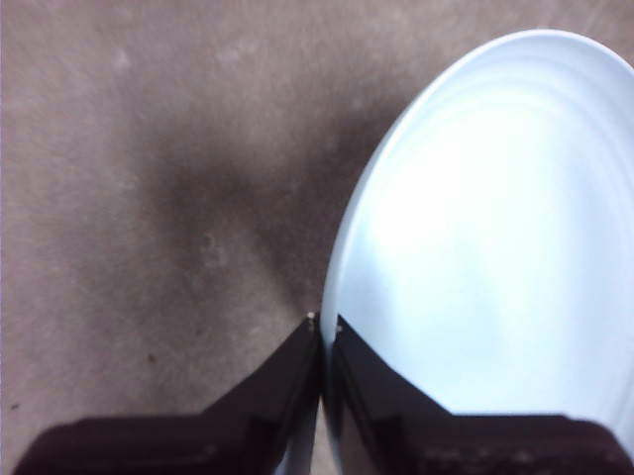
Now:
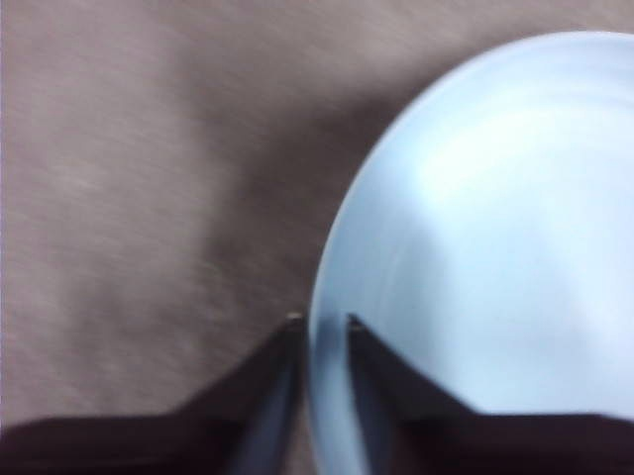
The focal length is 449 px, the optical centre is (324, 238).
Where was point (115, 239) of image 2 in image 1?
[140, 221]
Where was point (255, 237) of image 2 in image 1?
[233, 219]
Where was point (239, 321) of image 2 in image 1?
[225, 270]
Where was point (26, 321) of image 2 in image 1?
[77, 275]
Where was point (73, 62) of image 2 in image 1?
[106, 108]
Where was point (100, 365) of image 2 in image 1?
[132, 301]
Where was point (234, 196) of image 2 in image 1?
[219, 194]
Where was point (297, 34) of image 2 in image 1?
[257, 96]
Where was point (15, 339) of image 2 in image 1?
[70, 287]
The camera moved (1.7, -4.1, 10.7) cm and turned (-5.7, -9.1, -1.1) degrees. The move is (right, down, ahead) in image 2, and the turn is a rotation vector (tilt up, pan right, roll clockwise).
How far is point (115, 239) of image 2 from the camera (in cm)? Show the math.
Match in image 1: (140, 221)
Lens distortion: small
Corrected for the turn = (140, 221) rotated by (5.7, 9.1, 1.1) degrees = (218, 175)
Parallax in x = 218 - 115 = 103 px
Pixels from centre = 218 - 324 = -106 px
Depth = (focal length * move right - pixels from centre * move ahead) / parallax = (449 * 1.7 - (-106) * 10.7) / 103 = (763.3 - (-1134.2)) / 103 = 1897.5 / 103 = 18.4 cm
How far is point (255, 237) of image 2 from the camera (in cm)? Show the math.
Match in image 1: (233, 219)
Lens distortion: small
Corrected for the turn = (233, 219) rotated by (5.7, 9.1, 1.1) degrees = (306, 174)
Parallax in y = 174 - 237 = -63 px
Pixels from centre = 174 - 238 = -64 px
Depth = (focal length * move down - pixels from centre * move ahead) / parallax = (449 * (-4.1) - (-64) * 10.7) / (-63) = (-1840.9 - (-684.8)) / (-63) = -1156.1 / (-63) = 18.4 cm
